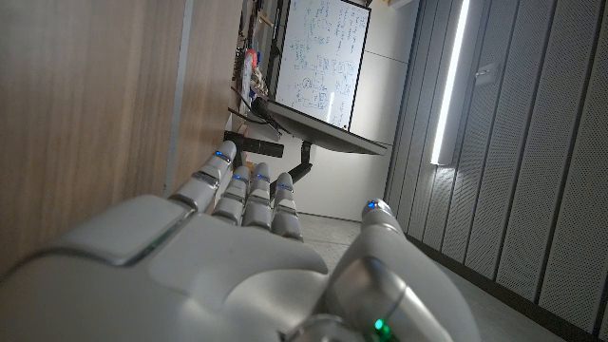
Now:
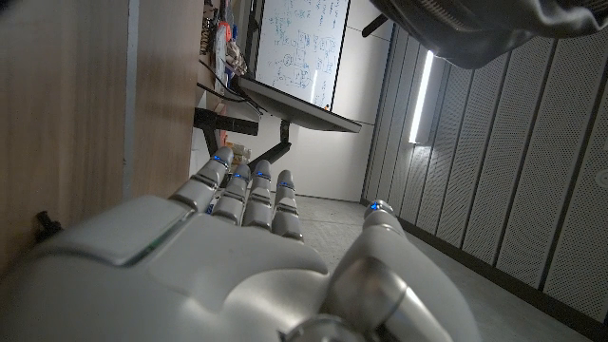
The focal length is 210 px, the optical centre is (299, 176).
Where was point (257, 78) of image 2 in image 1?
[278, 100]
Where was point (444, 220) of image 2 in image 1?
[473, 247]
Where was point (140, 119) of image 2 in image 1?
[181, 144]
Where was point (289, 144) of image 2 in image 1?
[310, 165]
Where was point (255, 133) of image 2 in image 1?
[279, 155]
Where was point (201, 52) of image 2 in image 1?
[232, 78]
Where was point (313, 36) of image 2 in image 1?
[331, 60]
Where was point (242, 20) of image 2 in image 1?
[264, 48]
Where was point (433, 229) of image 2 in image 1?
[461, 257]
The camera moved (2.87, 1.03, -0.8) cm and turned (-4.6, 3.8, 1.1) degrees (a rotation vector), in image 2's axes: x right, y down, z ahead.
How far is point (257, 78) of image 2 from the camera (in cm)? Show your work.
Same point in image 1: (278, 100)
Lens distortion: small, but non-square pixels can throw off triangulation
Estimated depth ≈ 190.2 cm
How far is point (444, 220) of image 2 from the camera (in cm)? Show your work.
Same point in image 1: (473, 247)
Lens distortion: small
Corrected for the turn = (473, 247) rotated by (4.6, -3.8, -1.1) degrees = (448, 223)
Parallax in x = 448 − 444 = 4 px, too small to triangulate
Estimated depth ≈ 154.4 cm
